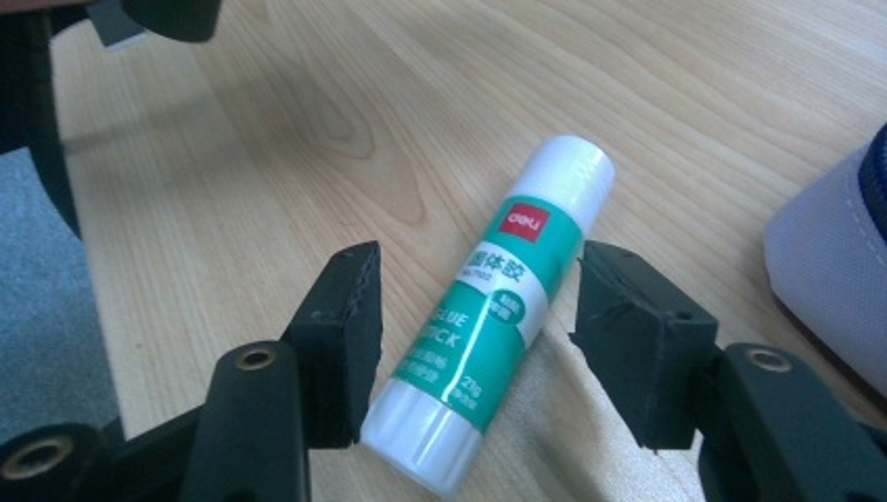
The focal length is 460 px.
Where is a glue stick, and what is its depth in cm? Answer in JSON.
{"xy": [431, 411], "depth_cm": 9.5}
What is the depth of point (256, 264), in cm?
14.3
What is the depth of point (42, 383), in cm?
76.6
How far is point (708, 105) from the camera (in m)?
0.166
